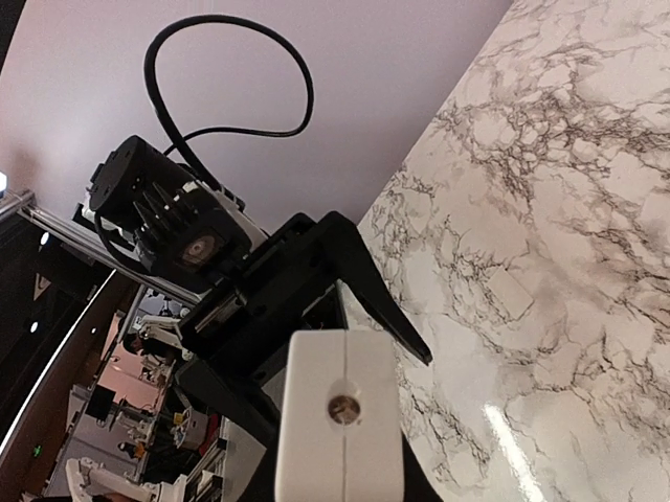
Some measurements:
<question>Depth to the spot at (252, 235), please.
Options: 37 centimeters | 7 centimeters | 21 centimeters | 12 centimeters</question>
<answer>21 centimeters</answer>
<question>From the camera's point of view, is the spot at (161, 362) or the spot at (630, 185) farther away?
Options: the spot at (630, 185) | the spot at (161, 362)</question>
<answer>the spot at (161, 362)</answer>
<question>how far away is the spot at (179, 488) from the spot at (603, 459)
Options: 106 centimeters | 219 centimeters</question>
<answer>106 centimeters</answer>
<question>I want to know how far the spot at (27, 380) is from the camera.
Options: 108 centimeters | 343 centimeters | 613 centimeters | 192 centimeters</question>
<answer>343 centimeters</answer>
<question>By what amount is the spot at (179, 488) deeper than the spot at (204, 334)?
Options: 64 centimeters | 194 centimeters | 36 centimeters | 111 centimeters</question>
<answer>64 centimeters</answer>
